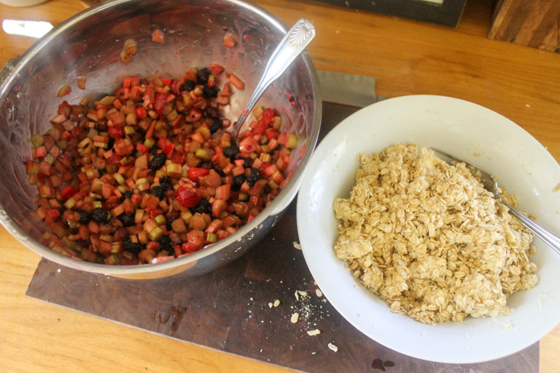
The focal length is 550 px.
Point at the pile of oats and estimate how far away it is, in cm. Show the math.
Pixel: (431, 237)
Endpoints: (352, 189), (530, 288)
Size in pixels = √((530 - 352)² + (288 - 189)²) = 204 px
Real size ≈ 17.2 cm
Distance from the camera = focal length · real size / size in pixels = 550 · 17.2 / 204 = 46.4 cm
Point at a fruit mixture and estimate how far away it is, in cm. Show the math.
Pixel: (153, 170)
Endpoints: (37, 201), (297, 138)
Size in pixels = √((297 - 37)² + (201 - 138)²) = 268 px
Real size ≈ 26.2 cm
Distance from the camera = focal length · real size / size in pixels = 550 · 26.2 / 268 = 53.8 cm
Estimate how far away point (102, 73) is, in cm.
56.1
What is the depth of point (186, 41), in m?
0.57
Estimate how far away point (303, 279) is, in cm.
50.7
